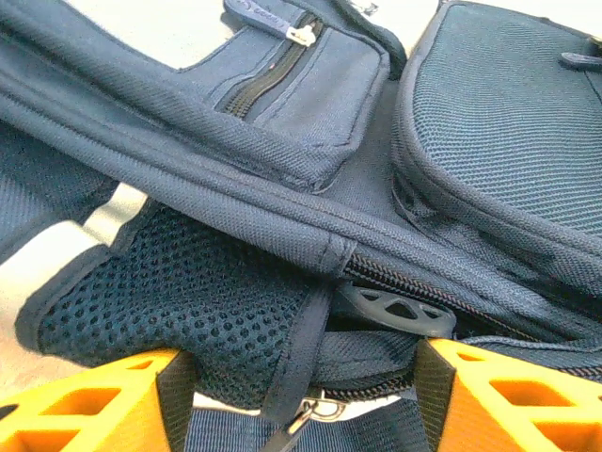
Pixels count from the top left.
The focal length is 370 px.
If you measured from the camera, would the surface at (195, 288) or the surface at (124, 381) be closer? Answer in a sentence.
The nearer one is the surface at (124, 381).
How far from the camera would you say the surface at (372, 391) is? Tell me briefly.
Around 0.094 m.
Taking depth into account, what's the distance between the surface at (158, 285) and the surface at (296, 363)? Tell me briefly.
0.041 m or so.
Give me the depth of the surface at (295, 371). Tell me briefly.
Looks like 0.085 m.
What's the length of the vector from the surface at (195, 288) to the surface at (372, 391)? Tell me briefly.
Just about 0.053 m.
